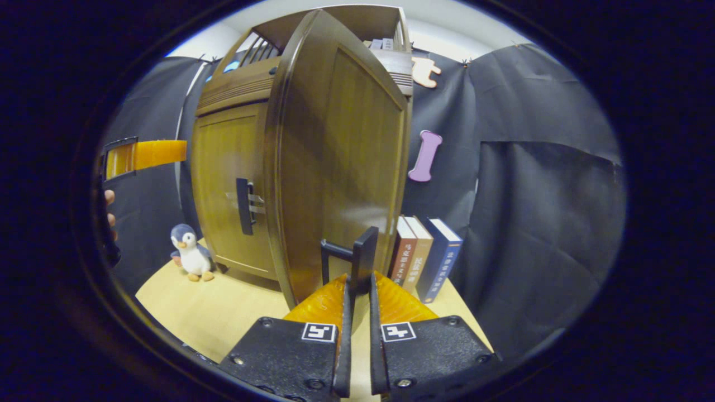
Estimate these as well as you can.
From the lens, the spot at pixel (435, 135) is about 86.3 cm away.
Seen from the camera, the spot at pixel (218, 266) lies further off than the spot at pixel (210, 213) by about 10.3 cm.
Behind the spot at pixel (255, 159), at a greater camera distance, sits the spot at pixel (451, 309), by 10.8 cm.
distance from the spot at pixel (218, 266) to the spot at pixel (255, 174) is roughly 47.9 cm
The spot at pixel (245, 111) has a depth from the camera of 28.7 cm.
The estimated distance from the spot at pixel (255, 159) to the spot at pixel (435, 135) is 90.9 cm.
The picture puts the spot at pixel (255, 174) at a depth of 33.8 cm.
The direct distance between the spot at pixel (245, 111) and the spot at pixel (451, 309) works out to 85.0 cm.
